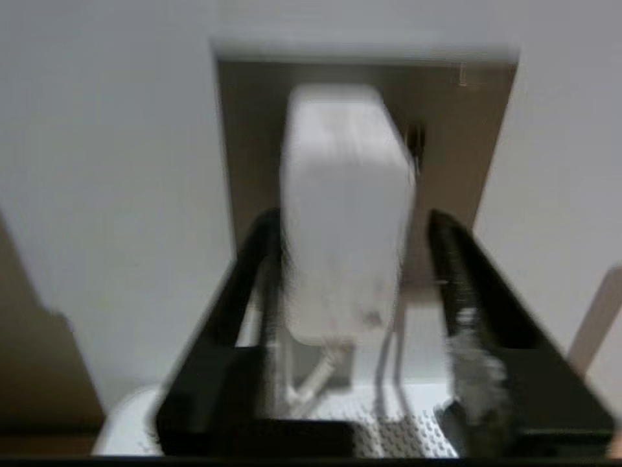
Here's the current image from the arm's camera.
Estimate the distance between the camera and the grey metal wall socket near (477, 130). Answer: 148mm
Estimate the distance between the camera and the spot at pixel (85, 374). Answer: 206mm
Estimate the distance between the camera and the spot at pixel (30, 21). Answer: 133mm
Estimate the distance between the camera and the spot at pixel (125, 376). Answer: 208mm
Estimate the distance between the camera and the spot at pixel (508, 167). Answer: 157mm
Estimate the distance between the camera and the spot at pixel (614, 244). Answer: 176mm
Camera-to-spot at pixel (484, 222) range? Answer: 168mm
